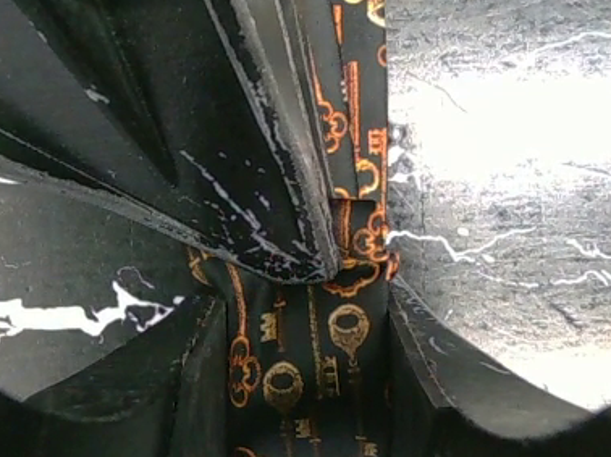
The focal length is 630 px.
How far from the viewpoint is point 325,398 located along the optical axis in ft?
0.406

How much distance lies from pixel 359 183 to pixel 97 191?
0.052 m

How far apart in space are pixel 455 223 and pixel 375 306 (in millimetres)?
38

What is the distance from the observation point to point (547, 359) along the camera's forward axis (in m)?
0.152

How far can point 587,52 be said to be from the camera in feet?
0.474

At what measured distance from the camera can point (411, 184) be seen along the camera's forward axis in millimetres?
150

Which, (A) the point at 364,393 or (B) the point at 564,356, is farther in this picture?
(B) the point at 564,356

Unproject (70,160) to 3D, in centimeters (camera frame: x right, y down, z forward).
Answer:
(-3.6, -1.0, 9.6)

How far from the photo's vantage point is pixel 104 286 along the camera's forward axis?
6.23 inches

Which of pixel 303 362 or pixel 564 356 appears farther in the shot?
pixel 564 356

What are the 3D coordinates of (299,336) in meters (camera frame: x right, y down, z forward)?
(-0.001, 0.021, 0.124)

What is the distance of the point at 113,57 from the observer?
0.081 m

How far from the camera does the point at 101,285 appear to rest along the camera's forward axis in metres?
0.158

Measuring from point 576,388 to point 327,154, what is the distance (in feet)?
0.284

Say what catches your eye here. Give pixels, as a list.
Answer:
- tie (311,373)

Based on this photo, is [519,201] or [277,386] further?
[519,201]

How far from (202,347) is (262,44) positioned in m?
0.048

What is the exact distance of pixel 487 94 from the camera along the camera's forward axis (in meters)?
0.147
